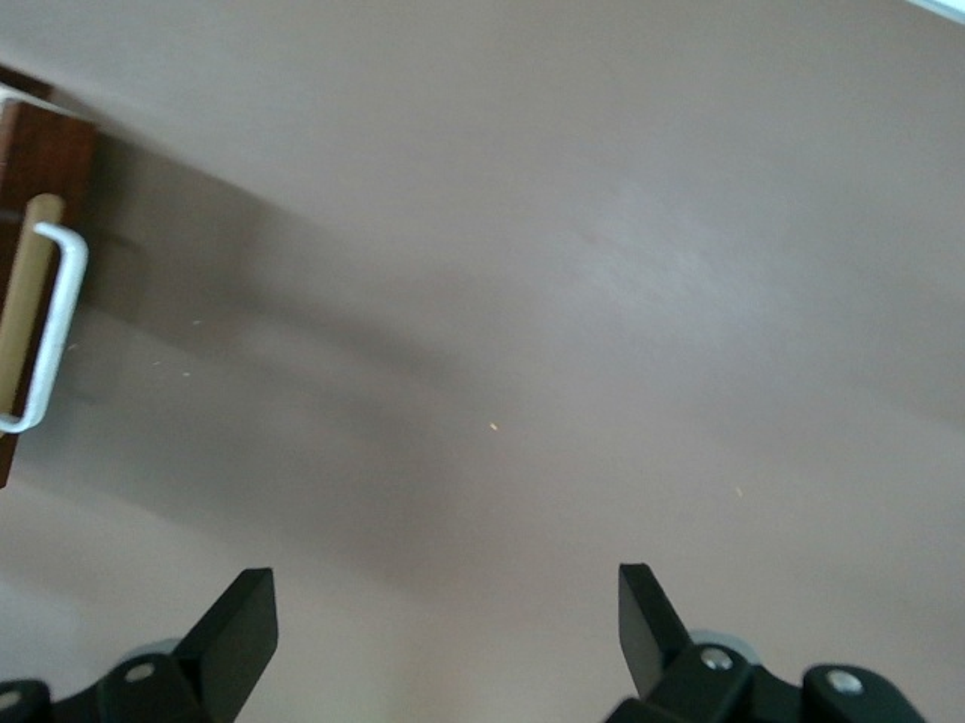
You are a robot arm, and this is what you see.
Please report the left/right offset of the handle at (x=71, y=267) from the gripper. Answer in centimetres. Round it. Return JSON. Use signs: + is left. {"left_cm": 29}
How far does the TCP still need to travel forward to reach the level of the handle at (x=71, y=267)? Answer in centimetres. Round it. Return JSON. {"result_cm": 28}
